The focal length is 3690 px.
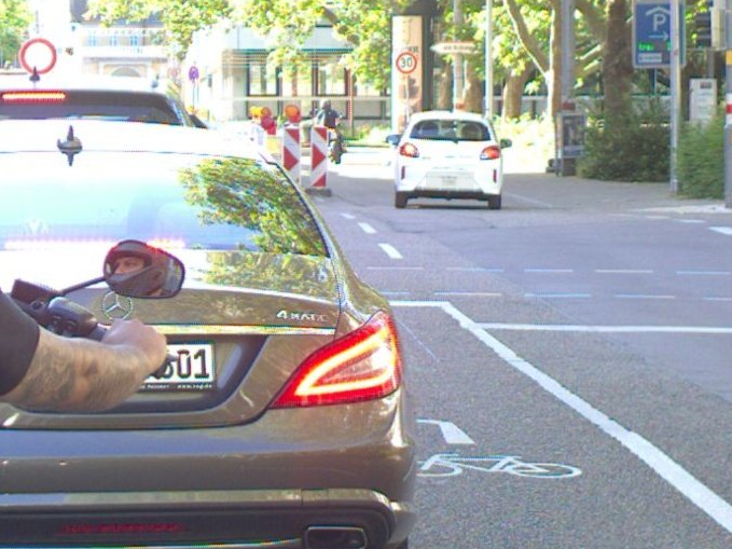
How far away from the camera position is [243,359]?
9686mm

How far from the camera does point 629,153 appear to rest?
2821 inches

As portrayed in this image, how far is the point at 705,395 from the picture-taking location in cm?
1939

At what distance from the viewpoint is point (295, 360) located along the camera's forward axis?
9827 mm

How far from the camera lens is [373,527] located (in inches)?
384

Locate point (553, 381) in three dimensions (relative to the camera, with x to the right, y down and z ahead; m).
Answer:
(1.01, 0.57, 20.12)

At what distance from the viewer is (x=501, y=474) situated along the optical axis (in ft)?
49.6

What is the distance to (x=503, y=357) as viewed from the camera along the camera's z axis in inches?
855

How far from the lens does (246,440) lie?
31.8 feet

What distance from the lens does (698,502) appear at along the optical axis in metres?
14.2

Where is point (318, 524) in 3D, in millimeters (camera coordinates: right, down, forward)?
(-125, 648, 9658)

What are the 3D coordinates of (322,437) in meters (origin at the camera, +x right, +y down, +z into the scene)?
(-0.11, 0.42, 9.72)
